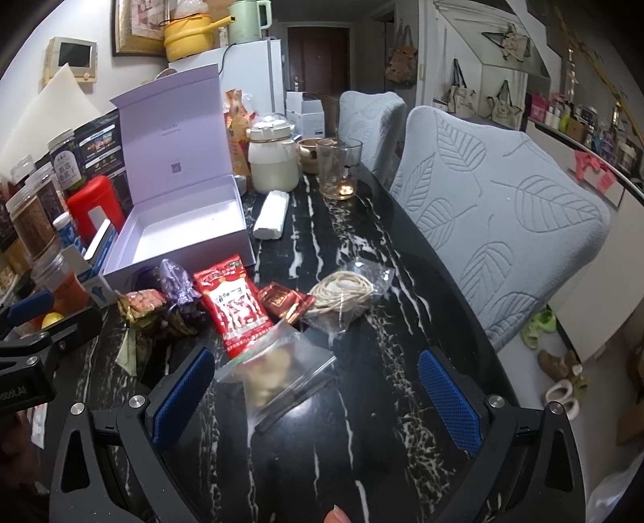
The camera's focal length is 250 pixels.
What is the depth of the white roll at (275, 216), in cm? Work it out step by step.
Physical size ≈ 4.3 cm
Opposite edges: (259, 213), (285, 218)
Apparent size = √((285 - 259)² + (218 - 213)²) = 26 px
Distance = focal length · physical size / apparent size = 250 · 4.3 / 26 = 41.3 cm
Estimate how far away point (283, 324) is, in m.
0.231
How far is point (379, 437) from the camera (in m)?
0.174
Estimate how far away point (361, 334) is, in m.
0.253
